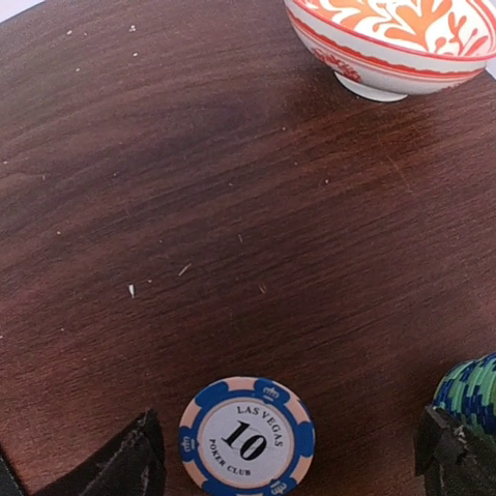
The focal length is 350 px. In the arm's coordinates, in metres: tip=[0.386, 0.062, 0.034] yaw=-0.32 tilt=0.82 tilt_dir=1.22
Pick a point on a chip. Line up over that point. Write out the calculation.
Chip: pixel (246, 430)
Spot straight below the gripper: (293, 433)
Error right in the picture ≈ -0.014 m
Error up in the picture ≈ 0.002 m
Picture right, in the arm's axes = (cos(yaw), sin(yaw)) = (cos(-0.32), sin(-0.32)) = (0.949, -0.315)
Picture up, in the arm's axes = (-sin(yaw), cos(yaw)) = (0.315, 0.949)
Move = error right × picture right + error up × picture up = -0.014 × (0.949, -0.315) + 0.002 × (0.315, 0.949) = (-0.013, 0.006) m
Target = tip + move = (0.386, 0.062) + (-0.013, 0.006) = (0.373, 0.068) m
Distance to move = √((-0.013)² + 0.006²) = 0.014 m
Lined up already (within 0.02 m)? 0.014 < 0.02, so yes
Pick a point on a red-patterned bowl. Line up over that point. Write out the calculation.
Red-patterned bowl: pixel (391, 51)
Spot straight below the gripper: (293, 433)
Error right in the picture ≈ 0.038 m
Error up in the picture ≈ 0.123 m
Picture right, in the arm's axes = (cos(yaw), sin(yaw)) = (cos(-0.32), sin(-0.32)) = (0.949, -0.315)
Picture up, in the arm's axes = (-sin(yaw), cos(yaw)) = (0.315, 0.949)
Move = error right × picture right + error up × picture up = 0.038 × (0.949, -0.315) + 0.123 × (0.315, 0.949) = (0.075, 0.105) m
Target = tip + move = (0.386, 0.062) + (0.075, 0.105) = (0.461, 0.167) m
Distance to move = √(0.075² + 0.105²) = 0.129 m
Lined up already (within 0.02 m)? 0.129 ≥ 0.02, so no
